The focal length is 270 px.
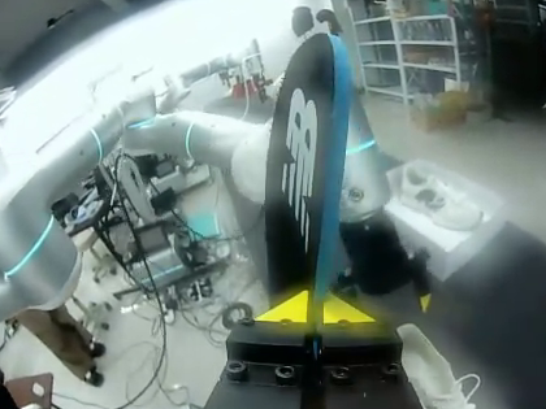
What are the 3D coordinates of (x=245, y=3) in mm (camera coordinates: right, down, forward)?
(-601, -3232, 3582)

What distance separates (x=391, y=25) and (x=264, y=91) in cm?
324.9

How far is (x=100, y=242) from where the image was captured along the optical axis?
2.897m

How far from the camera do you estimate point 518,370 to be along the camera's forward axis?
0.944 feet

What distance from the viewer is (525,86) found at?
109.61 inches

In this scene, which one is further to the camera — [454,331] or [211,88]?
[211,88]

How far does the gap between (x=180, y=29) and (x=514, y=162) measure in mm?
4747

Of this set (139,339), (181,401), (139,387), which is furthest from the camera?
(139,339)

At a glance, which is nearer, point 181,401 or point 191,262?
point 181,401

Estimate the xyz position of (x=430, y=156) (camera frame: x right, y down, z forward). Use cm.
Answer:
(159.6, -48.9, 243.4)

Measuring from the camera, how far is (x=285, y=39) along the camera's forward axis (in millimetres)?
4038

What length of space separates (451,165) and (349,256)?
8.153 ft

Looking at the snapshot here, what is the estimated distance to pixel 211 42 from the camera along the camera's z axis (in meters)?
3.700

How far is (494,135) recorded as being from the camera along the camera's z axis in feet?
7.707

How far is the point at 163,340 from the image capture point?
157.5 cm

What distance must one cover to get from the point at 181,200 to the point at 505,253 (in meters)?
3.228

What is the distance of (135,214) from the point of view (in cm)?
199.0

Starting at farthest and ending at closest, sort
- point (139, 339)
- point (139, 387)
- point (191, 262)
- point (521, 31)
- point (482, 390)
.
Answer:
point (521, 31) → point (191, 262) → point (139, 339) → point (139, 387) → point (482, 390)

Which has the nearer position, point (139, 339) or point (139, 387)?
point (139, 387)

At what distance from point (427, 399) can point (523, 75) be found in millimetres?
5193

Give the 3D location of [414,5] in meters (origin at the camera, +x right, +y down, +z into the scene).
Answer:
(1.906, -2.895, 2.795)

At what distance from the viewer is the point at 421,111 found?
9.187ft

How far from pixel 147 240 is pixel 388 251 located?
191.2cm
